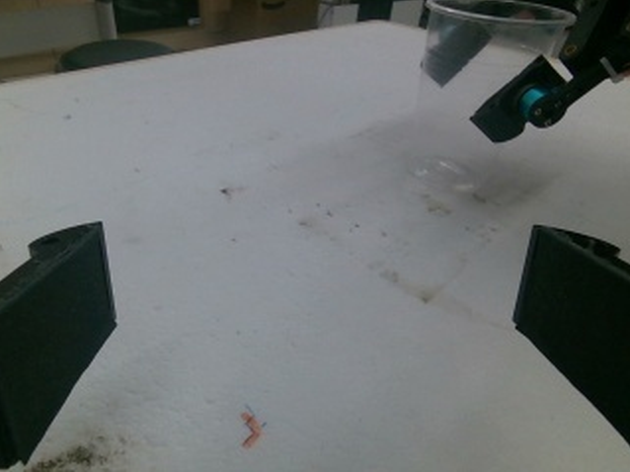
Question: Locate a small orange scrap with one point. Not visible? Then just say "unknown".
Answer: (251, 429)

Question: i need the depth for the surface at (127, 237)
A rough figure will do.
Answer: 195 millimeters.

Question: Who's closer to the camera, the surface at (605, 74) or the surface at (609, 180)?
Answer: The surface at (605, 74).

